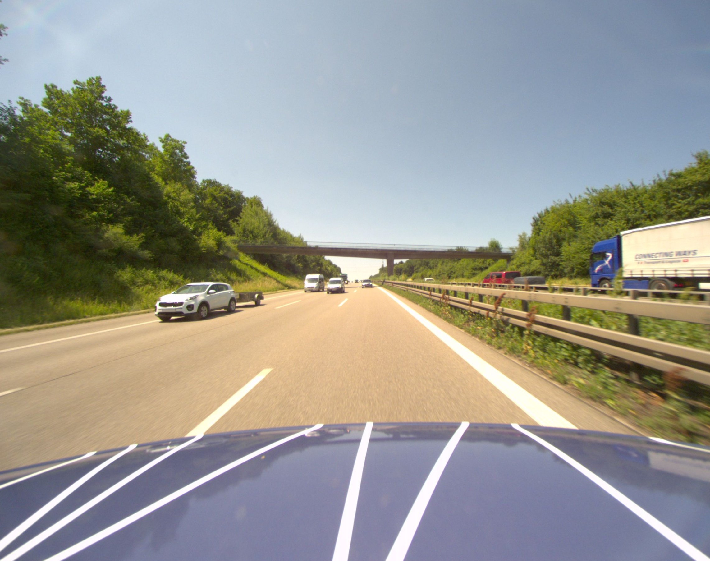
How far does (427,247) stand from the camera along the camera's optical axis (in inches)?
2198

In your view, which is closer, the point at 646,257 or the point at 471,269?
the point at 646,257

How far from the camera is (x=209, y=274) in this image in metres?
33.5

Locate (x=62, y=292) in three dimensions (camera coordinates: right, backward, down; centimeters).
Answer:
(-1703, -1749, 71)

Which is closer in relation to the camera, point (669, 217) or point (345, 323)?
point (345, 323)

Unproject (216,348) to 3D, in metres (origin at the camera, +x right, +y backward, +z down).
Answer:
(-3.57, -7.55, 1.77)

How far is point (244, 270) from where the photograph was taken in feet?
151

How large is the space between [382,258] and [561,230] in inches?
1220

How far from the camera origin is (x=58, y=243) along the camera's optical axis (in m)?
20.8

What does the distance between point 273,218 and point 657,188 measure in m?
70.4

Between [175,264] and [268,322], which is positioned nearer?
[268,322]

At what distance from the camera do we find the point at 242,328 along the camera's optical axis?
10.7 metres

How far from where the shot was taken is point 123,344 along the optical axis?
8645 mm

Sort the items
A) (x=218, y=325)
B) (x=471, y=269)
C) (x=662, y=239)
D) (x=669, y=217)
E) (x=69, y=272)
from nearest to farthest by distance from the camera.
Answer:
(x=218, y=325), (x=662, y=239), (x=69, y=272), (x=669, y=217), (x=471, y=269)

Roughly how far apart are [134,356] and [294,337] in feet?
12.4

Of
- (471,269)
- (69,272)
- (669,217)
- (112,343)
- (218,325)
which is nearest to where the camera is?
(112,343)

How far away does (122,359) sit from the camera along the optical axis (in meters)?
6.86

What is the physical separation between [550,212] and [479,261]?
25.7 meters

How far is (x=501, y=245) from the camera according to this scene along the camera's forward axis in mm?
68583

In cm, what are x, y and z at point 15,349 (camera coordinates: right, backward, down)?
(-975, -869, 197)

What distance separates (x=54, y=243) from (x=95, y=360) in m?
20.1

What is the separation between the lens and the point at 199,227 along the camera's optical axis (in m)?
39.8

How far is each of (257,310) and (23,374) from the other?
35.3ft
